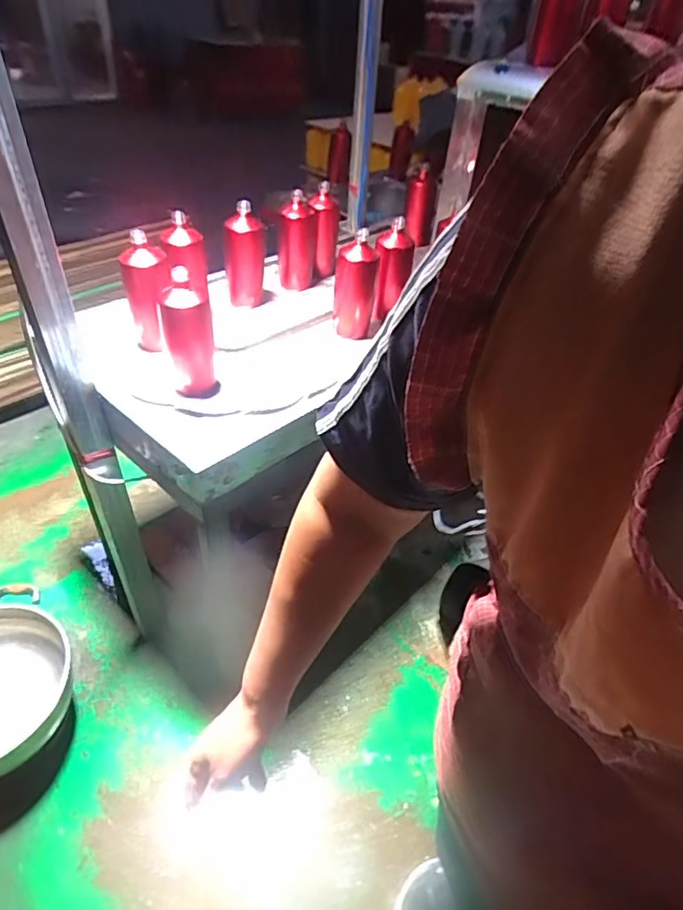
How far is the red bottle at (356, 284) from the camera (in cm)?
108.2
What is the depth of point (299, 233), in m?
1.226
